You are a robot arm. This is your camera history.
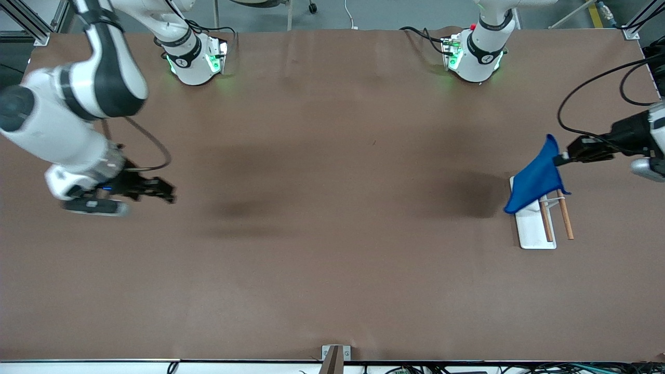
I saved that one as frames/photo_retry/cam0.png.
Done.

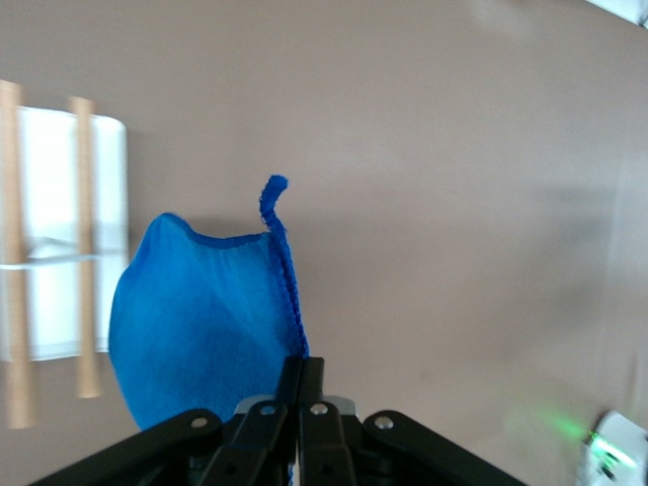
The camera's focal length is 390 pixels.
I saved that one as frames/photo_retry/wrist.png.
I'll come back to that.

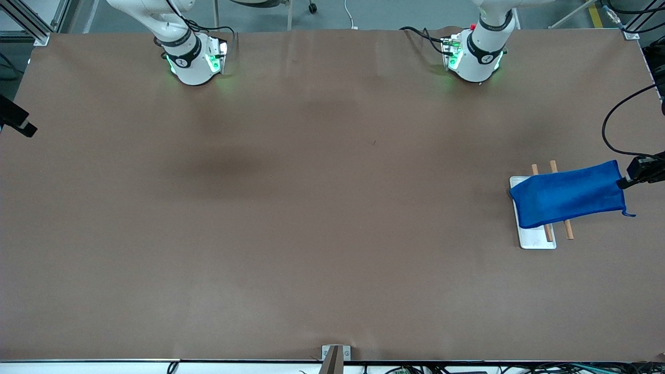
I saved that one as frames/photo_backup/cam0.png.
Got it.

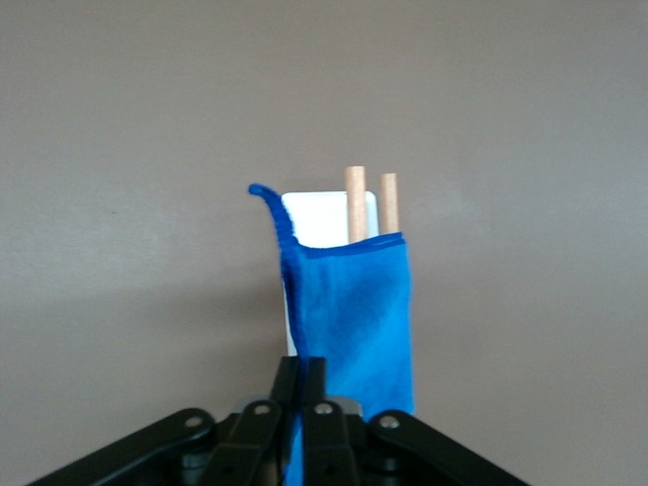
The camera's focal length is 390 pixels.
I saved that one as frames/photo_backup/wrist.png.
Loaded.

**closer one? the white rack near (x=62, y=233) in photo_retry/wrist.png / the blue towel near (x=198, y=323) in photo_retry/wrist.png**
Pretty sure it's the blue towel.

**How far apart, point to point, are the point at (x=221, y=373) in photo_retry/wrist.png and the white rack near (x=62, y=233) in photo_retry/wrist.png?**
I'd say 30.5 cm.

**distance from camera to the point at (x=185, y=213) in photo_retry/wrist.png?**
About 44.3 cm from the camera.

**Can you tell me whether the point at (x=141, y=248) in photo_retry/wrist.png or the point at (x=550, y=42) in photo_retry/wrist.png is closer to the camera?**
The point at (x=141, y=248) in photo_retry/wrist.png.

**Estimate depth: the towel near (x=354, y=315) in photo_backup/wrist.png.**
17.2 cm from the camera.

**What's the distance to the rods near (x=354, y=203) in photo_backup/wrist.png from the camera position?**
29.4 cm, roughly.

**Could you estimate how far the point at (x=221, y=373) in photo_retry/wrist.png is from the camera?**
About 17.6 cm.

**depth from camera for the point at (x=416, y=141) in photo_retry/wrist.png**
Looks like 59.3 cm.

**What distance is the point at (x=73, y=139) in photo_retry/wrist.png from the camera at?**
37.7 cm or so.

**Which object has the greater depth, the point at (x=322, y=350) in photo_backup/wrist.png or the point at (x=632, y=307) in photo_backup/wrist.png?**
The point at (x=632, y=307) in photo_backup/wrist.png, it's more distant.

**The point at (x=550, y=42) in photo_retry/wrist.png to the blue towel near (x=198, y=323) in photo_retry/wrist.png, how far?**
About 82.2 cm.

